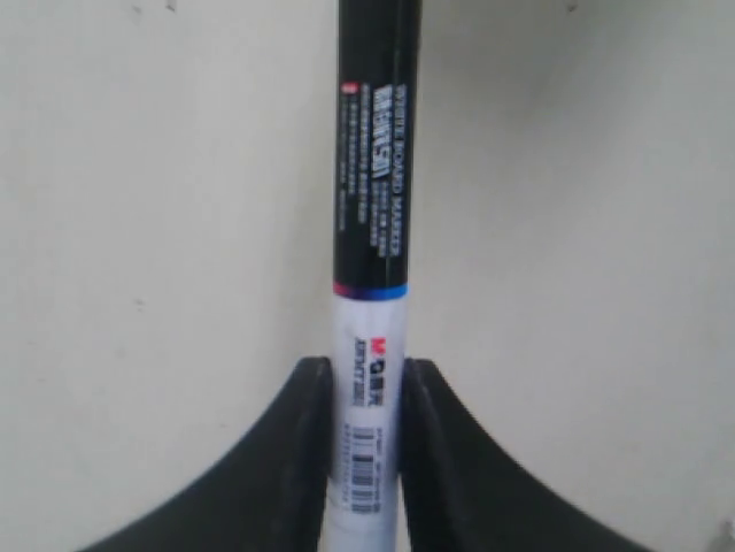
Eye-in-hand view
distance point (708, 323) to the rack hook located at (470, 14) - Not in view
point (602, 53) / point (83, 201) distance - 147 millimetres
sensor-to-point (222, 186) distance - 161 millimetres
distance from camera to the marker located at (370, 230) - 94 millimetres
